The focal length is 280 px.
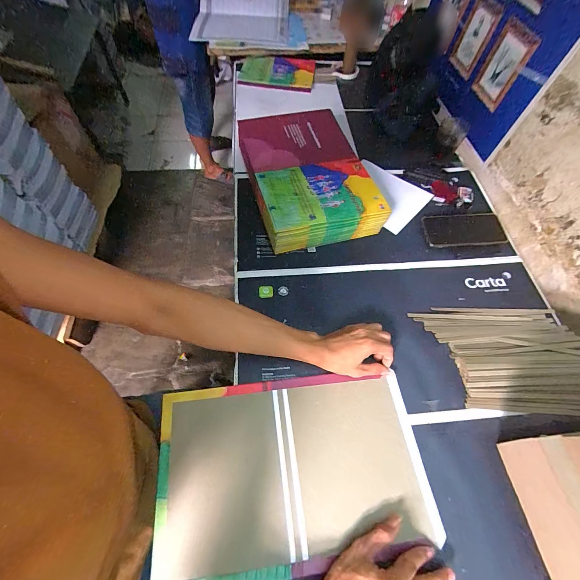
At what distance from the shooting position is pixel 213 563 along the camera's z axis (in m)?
0.35

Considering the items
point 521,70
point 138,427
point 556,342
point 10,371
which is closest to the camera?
point 10,371

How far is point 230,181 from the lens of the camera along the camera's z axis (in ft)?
6.29

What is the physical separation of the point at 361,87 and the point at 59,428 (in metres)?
1.52

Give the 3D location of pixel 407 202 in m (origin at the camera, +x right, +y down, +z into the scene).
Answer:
(0.285, -0.211, 0.679)

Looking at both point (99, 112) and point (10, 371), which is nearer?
point (10, 371)

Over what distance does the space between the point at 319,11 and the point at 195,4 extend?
64.7 cm

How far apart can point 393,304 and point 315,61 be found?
1041 mm

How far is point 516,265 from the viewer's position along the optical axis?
0.62 metres

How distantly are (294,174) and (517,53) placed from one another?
0.73 m

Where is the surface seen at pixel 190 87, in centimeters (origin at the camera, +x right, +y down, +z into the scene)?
(-46.7, -94.9, 131.2)

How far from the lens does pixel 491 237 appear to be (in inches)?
24.56

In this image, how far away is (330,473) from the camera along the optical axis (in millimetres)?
413

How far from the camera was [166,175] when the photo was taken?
194.1cm

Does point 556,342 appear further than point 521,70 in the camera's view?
No

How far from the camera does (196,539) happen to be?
0.36 metres

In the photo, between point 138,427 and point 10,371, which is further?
point 138,427

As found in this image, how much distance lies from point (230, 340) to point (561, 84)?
2.911ft

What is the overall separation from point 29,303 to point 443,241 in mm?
697

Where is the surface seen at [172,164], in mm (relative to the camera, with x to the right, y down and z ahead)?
(-865, -928, 2068)

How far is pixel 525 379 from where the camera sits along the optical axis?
47.8 cm

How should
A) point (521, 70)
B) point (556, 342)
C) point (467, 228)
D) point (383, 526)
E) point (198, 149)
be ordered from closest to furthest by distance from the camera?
point (383, 526)
point (556, 342)
point (467, 228)
point (521, 70)
point (198, 149)

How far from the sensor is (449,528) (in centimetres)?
38.4
